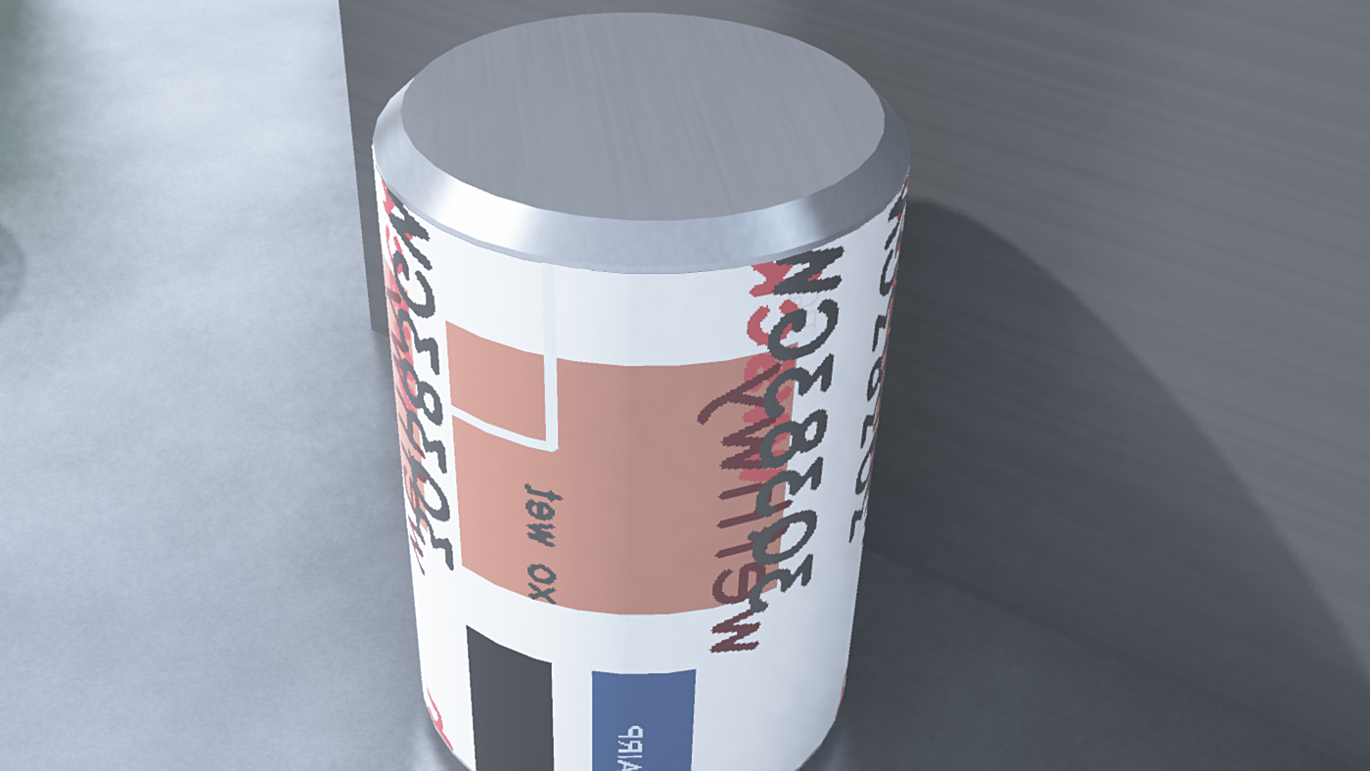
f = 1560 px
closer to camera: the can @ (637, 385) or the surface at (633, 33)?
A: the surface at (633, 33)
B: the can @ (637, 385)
B
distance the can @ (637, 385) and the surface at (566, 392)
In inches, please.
0.4 in
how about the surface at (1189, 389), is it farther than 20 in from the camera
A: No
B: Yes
A
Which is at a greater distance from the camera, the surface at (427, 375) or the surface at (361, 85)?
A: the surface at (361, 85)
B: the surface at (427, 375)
A
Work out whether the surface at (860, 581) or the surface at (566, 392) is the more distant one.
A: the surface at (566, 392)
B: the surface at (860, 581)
B
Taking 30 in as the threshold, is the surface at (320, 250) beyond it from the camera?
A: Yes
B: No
B
